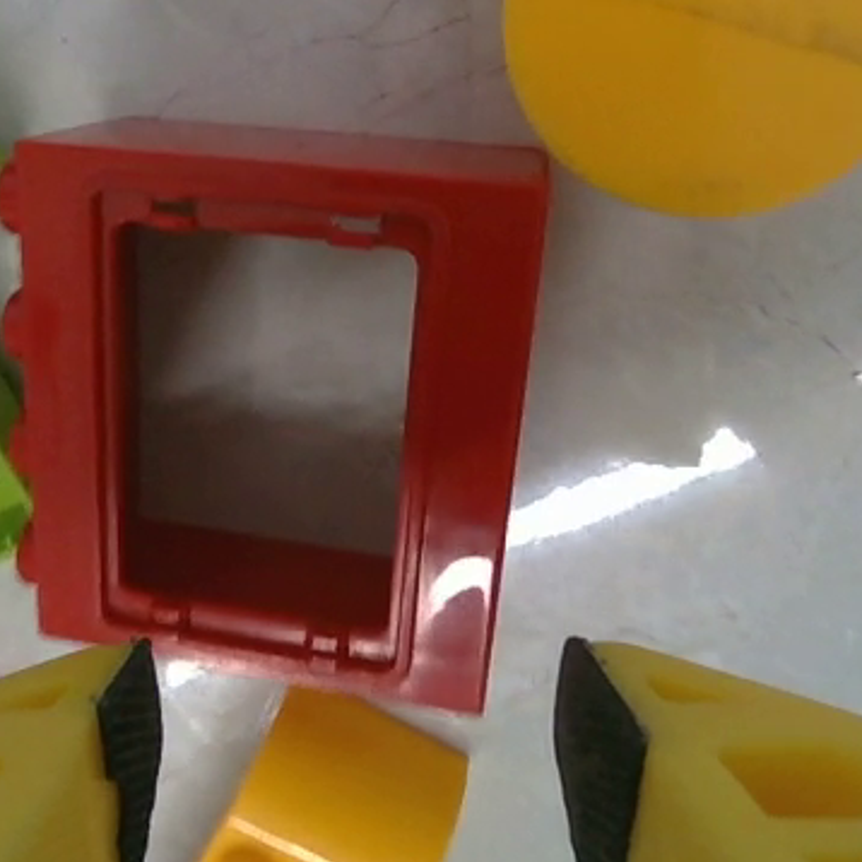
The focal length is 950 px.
How far ahead of the fingertips, along the gripper's axis, is the yellow brick @ (316, 815)?
A) 0.058m
B) 0.026m
B
Please report the left/right offset of the yellow brick @ (316, 815) from the gripper.
0.005m to the left
